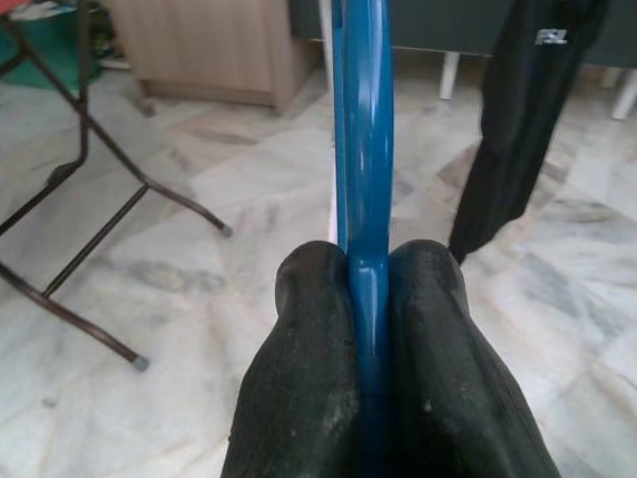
depth reading for pixel (636, 204) ... 116.6 cm
lens-to-pixel (588, 371) distance ... 84.9 cm
pixel (578, 386) camera depth ... 83.0 cm
pixel (129, 314) observed depth ... 99.6 cm
distance between pixel (532, 48) and pixel (578, 386) ... 63.1 cm
pixel (610, 355) distance to camera ... 86.9 cm
pixel (532, 48) z distance from camera ... 55.2 cm
pixel (6, 321) z distance from camera ... 101.0 cm
